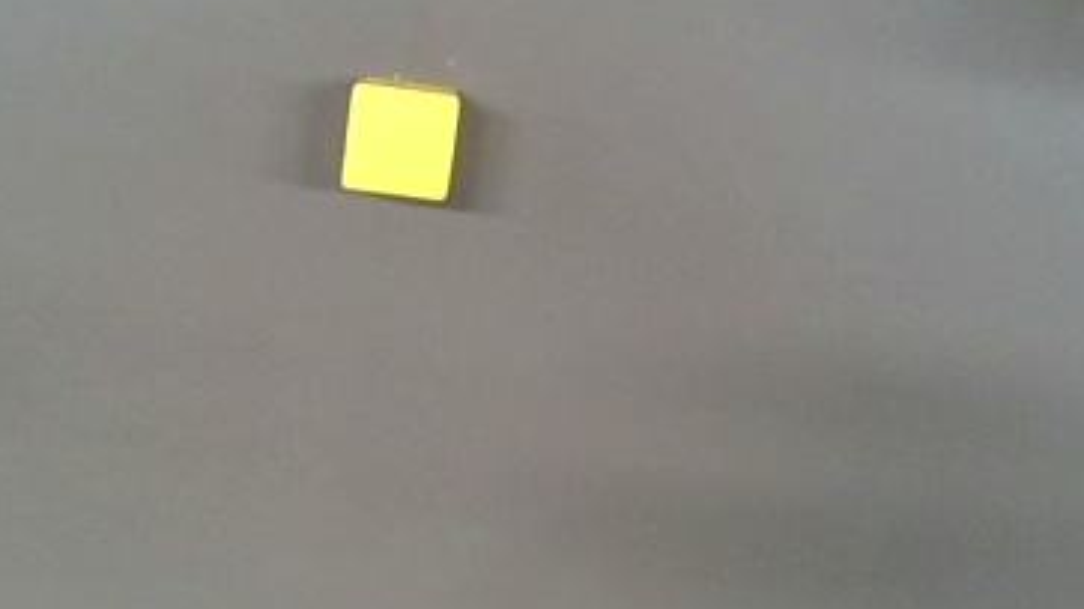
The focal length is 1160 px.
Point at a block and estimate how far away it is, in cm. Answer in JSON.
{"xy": [398, 138], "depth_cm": 53.3}
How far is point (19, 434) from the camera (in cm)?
61.9
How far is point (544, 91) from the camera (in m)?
0.573
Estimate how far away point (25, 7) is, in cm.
57.3
